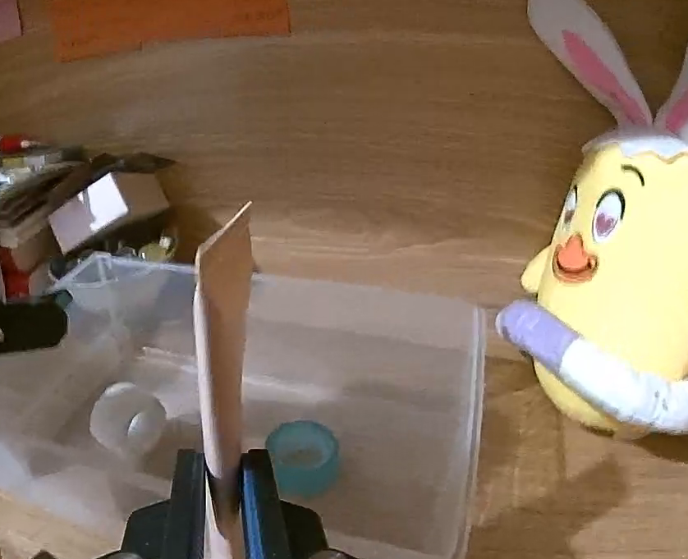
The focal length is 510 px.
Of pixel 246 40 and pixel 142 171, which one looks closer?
pixel 246 40

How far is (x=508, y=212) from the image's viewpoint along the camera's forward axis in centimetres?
37.7

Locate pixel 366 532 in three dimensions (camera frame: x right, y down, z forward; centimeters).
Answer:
(1.6, 12.4, 23.2)

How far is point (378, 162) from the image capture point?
0.377m

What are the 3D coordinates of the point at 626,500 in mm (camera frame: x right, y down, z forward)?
(175, 118, 245)

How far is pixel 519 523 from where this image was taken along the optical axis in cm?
23.6

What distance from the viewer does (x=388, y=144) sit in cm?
36.9

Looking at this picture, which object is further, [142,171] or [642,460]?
[142,171]

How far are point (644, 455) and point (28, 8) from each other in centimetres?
58.4

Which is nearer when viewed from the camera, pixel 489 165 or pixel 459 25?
pixel 459 25

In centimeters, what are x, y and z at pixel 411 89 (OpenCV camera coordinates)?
(5.4, -13.6, 34.7)

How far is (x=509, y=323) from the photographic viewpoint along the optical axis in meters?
0.290

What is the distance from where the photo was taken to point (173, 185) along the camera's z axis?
409 mm

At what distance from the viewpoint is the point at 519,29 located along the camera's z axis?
31.0 centimetres

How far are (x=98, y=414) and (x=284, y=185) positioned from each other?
23.2cm

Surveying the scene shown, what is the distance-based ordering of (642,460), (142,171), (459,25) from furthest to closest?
(142,171)
(459,25)
(642,460)

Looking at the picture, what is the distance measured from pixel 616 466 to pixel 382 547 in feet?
0.656

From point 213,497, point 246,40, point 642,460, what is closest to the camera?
point 213,497

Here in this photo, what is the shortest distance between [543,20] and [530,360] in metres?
0.237

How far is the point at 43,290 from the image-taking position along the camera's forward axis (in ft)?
1.190

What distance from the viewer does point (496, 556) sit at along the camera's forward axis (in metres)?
0.220

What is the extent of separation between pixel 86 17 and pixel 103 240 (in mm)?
195

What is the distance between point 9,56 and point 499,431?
0.503 meters
